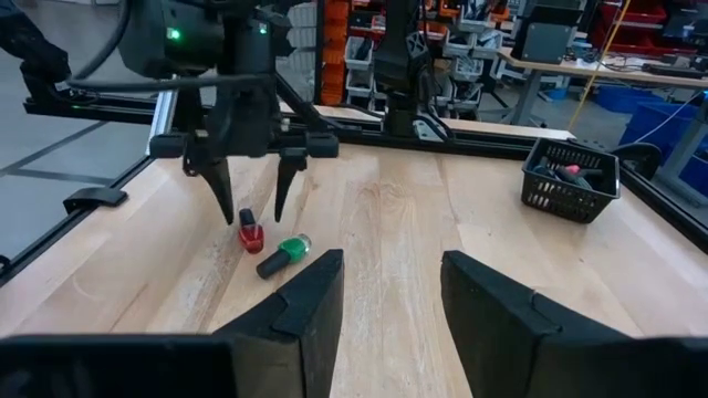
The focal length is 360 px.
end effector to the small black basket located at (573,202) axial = 32.3 centimeters.
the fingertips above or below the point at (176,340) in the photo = Above.
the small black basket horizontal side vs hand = Right.
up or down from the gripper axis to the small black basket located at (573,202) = Down.
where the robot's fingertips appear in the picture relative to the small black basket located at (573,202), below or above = Below.
